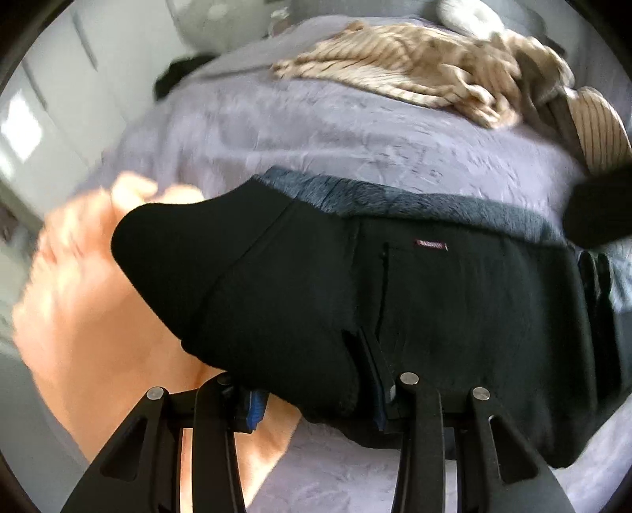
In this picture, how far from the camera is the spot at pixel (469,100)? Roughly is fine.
24 cm
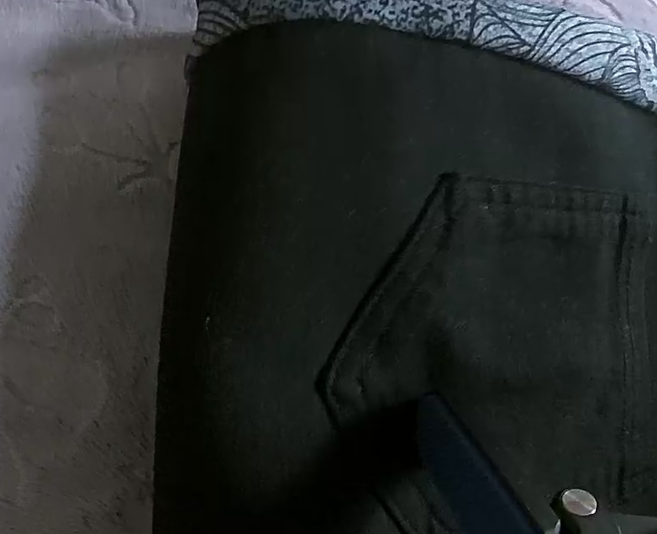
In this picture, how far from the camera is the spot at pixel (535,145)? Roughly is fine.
13 cm
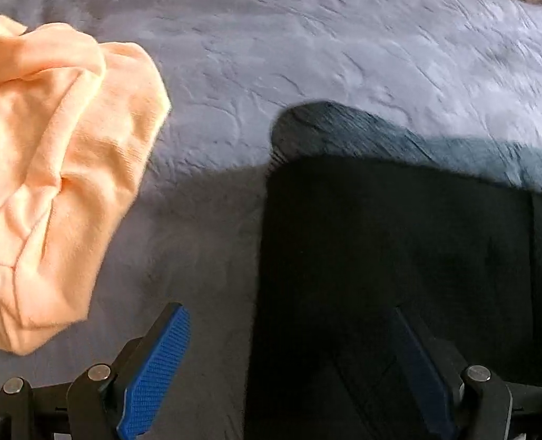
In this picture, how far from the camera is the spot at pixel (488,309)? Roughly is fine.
14 cm
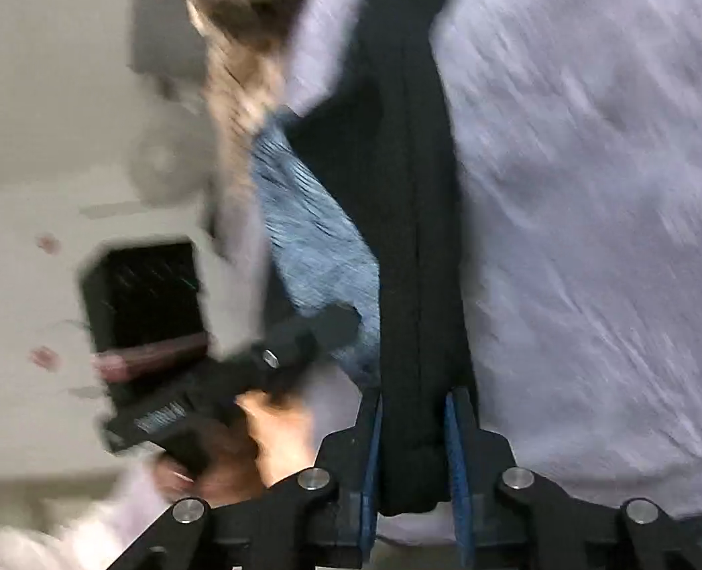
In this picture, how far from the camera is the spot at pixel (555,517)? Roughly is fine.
6 cm
